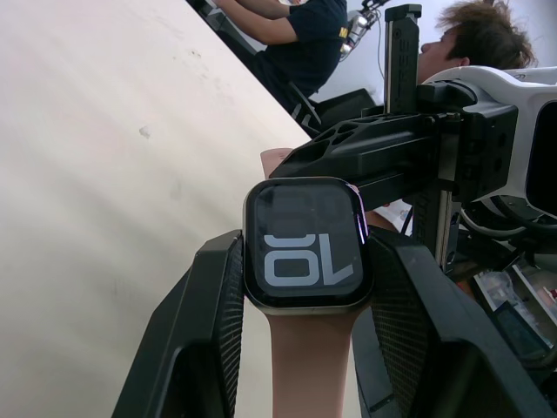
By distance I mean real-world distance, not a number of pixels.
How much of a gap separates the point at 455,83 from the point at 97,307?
0.607 ft

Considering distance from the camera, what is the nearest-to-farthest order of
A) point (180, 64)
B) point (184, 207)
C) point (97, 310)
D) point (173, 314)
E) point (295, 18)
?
point (173, 314)
point (97, 310)
point (184, 207)
point (180, 64)
point (295, 18)

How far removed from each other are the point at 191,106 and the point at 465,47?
2.892ft

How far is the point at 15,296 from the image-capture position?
0.444 feet

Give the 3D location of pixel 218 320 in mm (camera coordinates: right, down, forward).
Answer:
(-10, 19, 61)

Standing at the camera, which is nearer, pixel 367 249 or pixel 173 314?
pixel 173 314

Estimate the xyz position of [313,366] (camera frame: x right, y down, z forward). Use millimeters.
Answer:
(10, 42, 94)

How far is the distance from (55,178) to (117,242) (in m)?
0.046

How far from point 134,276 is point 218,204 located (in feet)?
0.363

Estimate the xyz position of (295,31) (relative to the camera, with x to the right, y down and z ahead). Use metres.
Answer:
(0.064, -0.608, 1.149)

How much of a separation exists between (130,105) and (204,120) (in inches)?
3.77

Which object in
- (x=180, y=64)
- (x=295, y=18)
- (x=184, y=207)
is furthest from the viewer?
(x=295, y=18)

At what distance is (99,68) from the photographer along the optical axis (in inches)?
10.58

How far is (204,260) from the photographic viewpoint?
80mm

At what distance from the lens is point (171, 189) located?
24.9cm

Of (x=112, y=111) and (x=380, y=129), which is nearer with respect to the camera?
(x=380, y=129)

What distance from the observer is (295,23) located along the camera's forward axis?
3.748 ft

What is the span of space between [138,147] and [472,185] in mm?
215

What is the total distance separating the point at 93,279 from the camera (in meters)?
0.164

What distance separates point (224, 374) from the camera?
6.3 centimetres

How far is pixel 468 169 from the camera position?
0.127 metres

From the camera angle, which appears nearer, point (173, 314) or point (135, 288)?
point (173, 314)

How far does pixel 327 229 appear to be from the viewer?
0.093m
